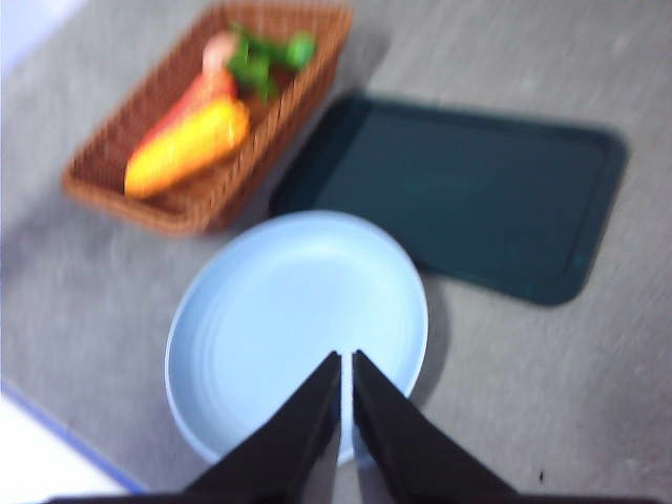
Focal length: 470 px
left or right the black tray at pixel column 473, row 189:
right
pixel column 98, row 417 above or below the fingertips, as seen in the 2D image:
below
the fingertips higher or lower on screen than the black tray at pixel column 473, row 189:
lower
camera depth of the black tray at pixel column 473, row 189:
375 millimeters
